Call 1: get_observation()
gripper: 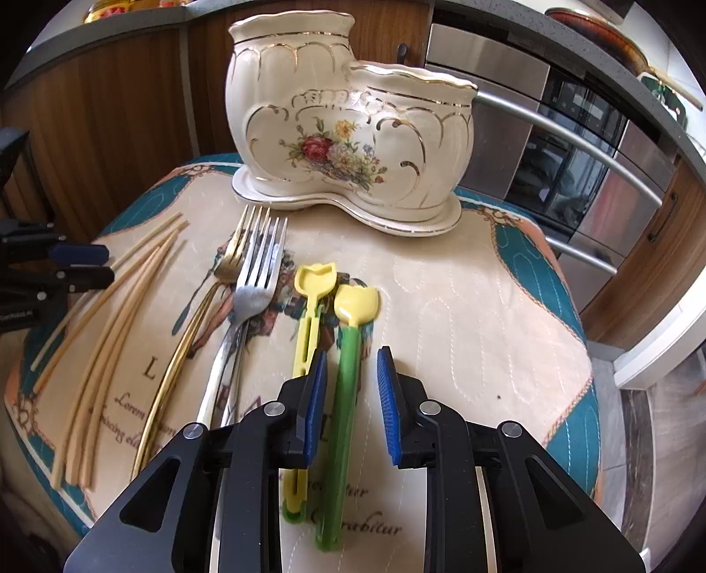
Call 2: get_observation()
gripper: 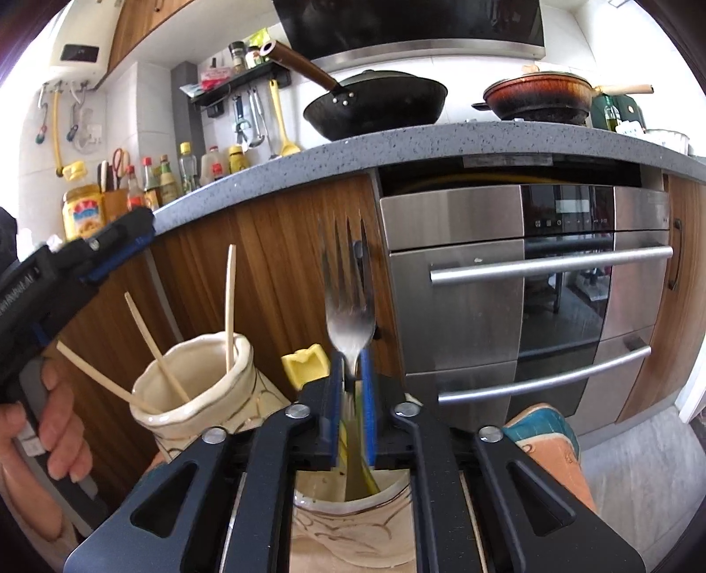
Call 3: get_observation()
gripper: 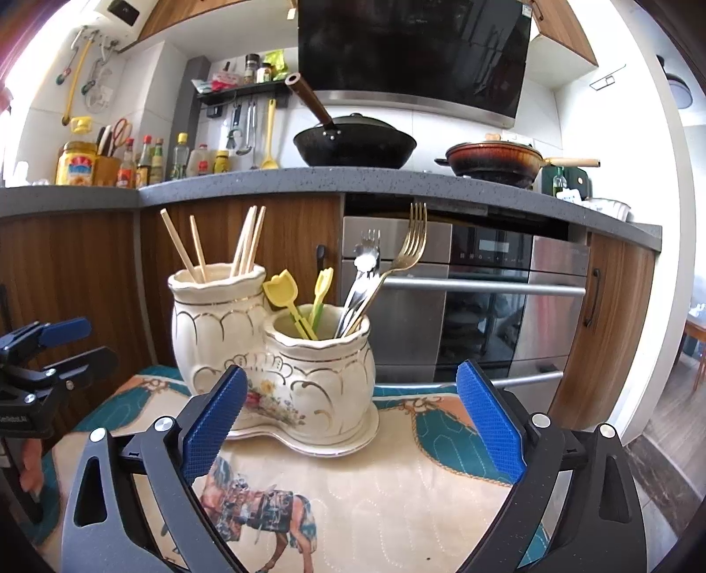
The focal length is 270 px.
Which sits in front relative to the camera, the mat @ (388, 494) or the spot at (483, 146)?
the mat @ (388, 494)
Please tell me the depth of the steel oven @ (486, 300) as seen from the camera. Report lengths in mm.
498 mm
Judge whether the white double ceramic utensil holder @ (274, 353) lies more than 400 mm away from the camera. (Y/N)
N
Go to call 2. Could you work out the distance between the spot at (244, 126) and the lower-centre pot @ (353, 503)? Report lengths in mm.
1056 mm
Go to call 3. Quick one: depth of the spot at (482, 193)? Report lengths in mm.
422 mm
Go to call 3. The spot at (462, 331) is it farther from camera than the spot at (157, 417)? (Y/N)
Y
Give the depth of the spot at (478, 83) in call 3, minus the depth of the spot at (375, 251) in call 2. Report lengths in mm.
376 mm
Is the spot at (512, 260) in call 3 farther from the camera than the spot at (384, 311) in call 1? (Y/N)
Y
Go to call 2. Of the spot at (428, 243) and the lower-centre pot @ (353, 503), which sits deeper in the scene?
the spot at (428, 243)
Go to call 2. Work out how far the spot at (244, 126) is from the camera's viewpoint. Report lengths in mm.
793 mm
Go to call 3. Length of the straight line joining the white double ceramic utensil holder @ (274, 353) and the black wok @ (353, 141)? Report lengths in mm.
585 mm
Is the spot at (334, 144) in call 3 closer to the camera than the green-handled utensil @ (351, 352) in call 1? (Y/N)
N
